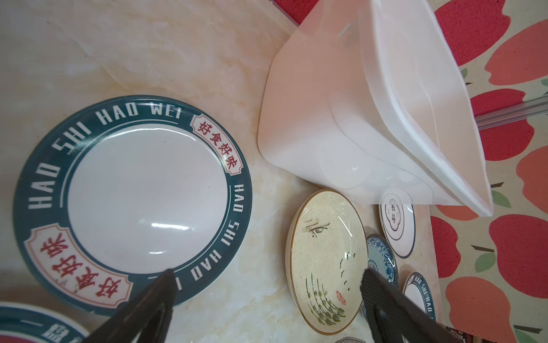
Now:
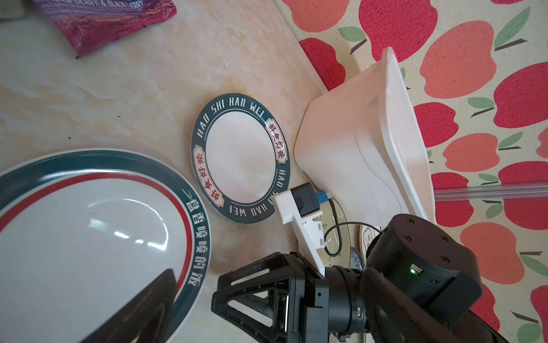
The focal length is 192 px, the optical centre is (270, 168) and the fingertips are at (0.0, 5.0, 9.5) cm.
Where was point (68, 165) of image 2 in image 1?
out of view
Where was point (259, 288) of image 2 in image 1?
out of view
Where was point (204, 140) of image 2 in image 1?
[62, 207]
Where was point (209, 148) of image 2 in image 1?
[77, 214]
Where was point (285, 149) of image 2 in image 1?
[237, 152]
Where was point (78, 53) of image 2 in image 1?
out of view
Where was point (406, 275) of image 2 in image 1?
out of view
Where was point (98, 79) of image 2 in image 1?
out of view
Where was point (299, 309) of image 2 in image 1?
out of view
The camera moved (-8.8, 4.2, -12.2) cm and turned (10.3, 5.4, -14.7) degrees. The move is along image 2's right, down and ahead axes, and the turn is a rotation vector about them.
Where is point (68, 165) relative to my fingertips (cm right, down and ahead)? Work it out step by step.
Same point in image 1: out of view, so can't triangulate
Estimated depth ≈ 15.5 cm
Right of the camera = (x − centre x) × depth ÷ focal length = (68 − 270) × 15.5 ÷ 192 = -16.3 cm
Down from the camera = (y − centre y) × depth ÷ focal length = (165 − 168) × 15.5 ÷ 192 = -0.2 cm
Offset = (right, down, depth) − fingertips = (-16.3, -0.2, 15.5) − (0.0, 5.0, 9.5) = (-16.3, -5.2, 6.0) cm
Between the fingers? no
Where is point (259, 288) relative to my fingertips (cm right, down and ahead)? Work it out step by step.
Same point in image 1: out of view, so can't triangulate
Estimated depth ≈ 17.9 cm
Right of the camera ≈ -1.0 cm
Down from the camera ≈ 10.5 cm
Offset = (right, down, depth) − fingertips = (-1.0, 10.5, 17.9) − (0.0, 5.0, 9.5) = (-1.0, 5.5, 8.4) cm
Between the fingers? no
